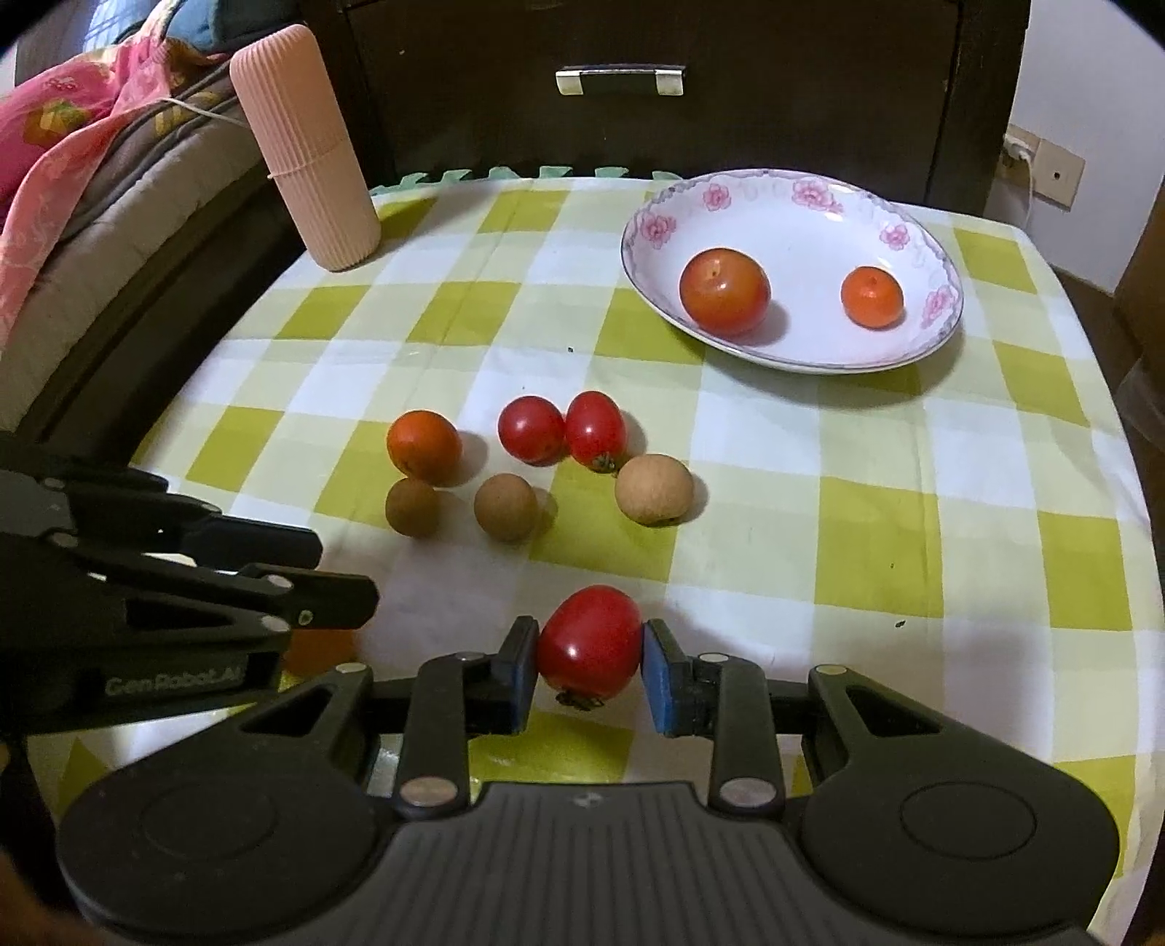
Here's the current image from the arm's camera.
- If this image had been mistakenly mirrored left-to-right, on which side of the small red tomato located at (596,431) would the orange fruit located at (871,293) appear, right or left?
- left
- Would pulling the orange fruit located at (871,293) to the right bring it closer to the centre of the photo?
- no
